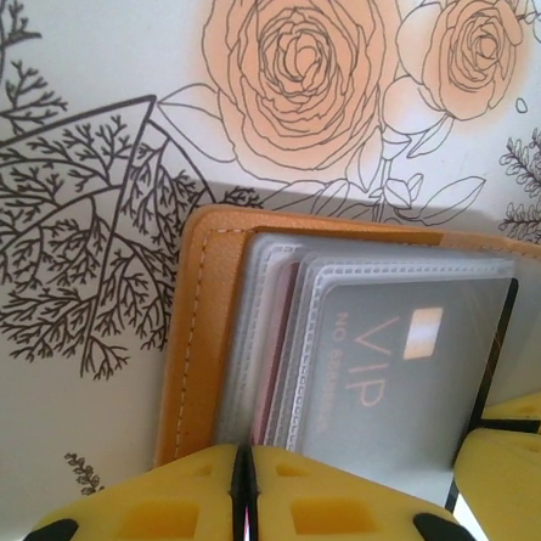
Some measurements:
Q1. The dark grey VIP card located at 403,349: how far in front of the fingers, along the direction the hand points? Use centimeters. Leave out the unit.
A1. 1.2

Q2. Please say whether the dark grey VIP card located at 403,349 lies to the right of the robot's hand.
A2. Yep.

